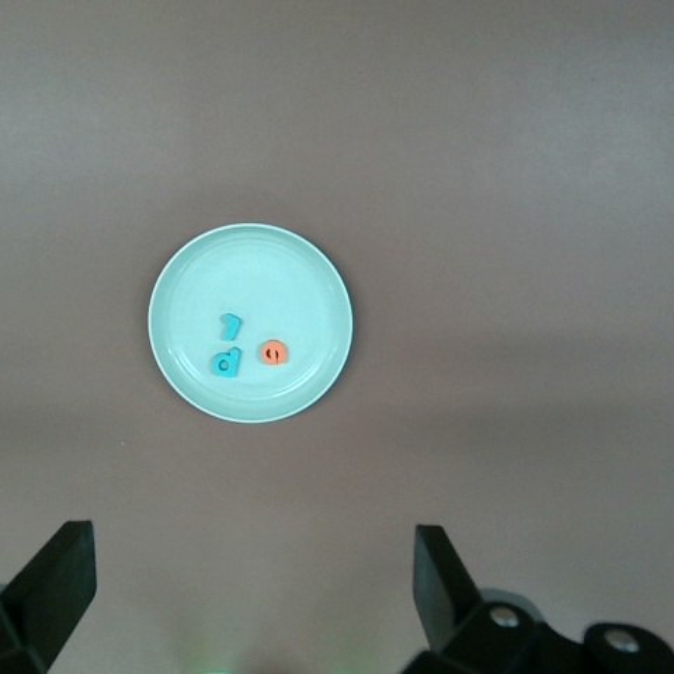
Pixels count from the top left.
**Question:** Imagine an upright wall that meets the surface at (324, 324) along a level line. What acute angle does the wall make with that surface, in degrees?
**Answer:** 69 deg

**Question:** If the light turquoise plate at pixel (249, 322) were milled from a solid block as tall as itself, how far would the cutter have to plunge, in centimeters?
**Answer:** 1.7 cm

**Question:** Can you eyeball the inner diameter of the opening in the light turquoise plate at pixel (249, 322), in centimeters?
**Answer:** 18.7 cm

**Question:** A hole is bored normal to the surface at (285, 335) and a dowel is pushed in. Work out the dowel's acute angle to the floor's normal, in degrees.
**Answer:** 2 deg

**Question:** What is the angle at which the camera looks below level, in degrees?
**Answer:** 77 deg

